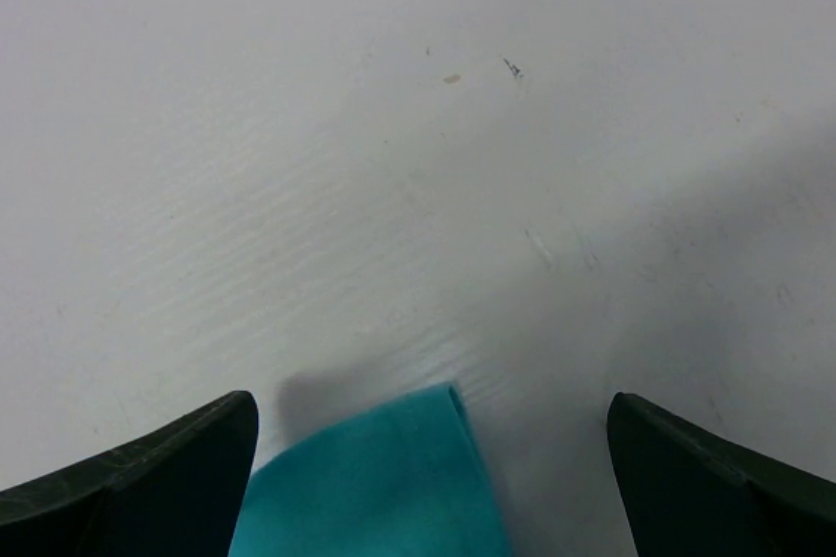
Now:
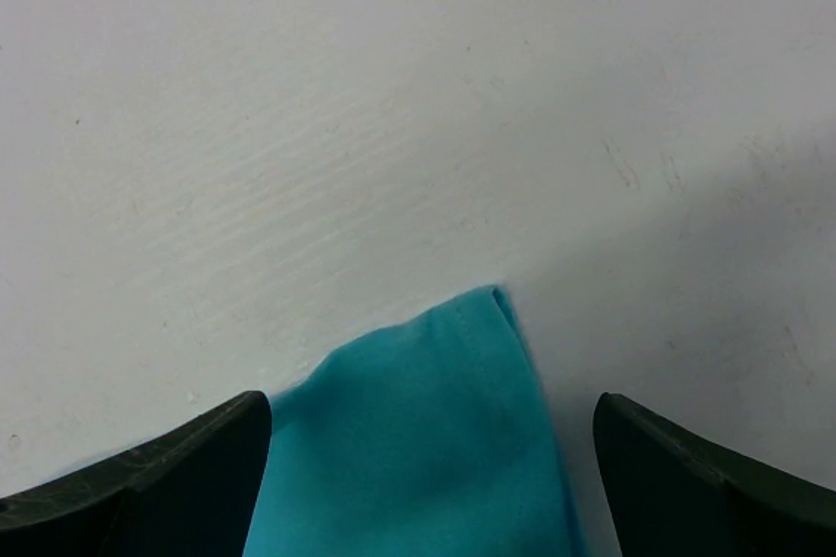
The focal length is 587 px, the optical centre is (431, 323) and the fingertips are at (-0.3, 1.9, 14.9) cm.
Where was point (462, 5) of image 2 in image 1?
[379, 99]
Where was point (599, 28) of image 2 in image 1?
[511, 118]
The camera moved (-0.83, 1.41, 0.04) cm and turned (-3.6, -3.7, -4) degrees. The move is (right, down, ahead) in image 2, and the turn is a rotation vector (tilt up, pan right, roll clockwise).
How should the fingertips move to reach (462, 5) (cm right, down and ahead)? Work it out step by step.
Match in image 1: (379, 99)
Lens distortion: small
With the camera's turn undone = (379, 99) rotated by (3.6, 3.7, 4) degrees = (434, 55)
Disparity in y = 55 - 5 = 50 px
Pixels from centre = 55 - 323 = -268 px
Depth = (focal length * move down - pixels from centre * move ahead) / disparity = (587 * 1.41 - (-268) * 0.04) / 50 = (827.67 - (-10.72)) / 50 = 838.39 / 50 = 16.8 cm
Right of the camera = (x - centre x) * depth / focal length = (462 - 431) * 16.8 / 587 = 0.9 cm
Down from the camera = (y - centre y) * depth / focal length = (5 - 323) * 16.8 / 587 = -9.1 cm
Offset = (right, down, depth) - fingertips = (0.9, -9.1, 16.8) - (-0.3, 1.9, 14.9) = (1.2, -11.0, 1.9) cm
If I closed now, would that point be between the fingertips? no
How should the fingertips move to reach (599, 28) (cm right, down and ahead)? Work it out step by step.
Match in image 1: (511, 118)
Lens distortion: small
With the camera's turn undone = (511, 118) rotated by (3.6, 3.7, 4) degrees = (568, 81)
Disparity in y = 81 - 28 = 53 px
Pixels from centre = 81 - 323 = -242 px
Depth = (focal length * move down - pixels from centre * move ahead) / disparity = (587 * 1.41 - (-242) * 0.04) / 53 = (827.67 - (-9.68)) / 53 = 837.35 / 53 = 15.8 cm
Right of the camera = (x - centre x) * depth / focal length = (599 - 431) * 15.8 / 587 = 4.5 cm
Down from the camera = (y - centre y) * depth / focal length = (28 - 323) * 15.8 / 587 = -7.9 cm
Offset = (right, down, depth) - fingertips = (4.5, -7.9, 15.8) - (-0.3, 1.9, 14.9) = (4.8, -9.8, 0.9) cm
If I closed now, would that point be between the fingertips? no
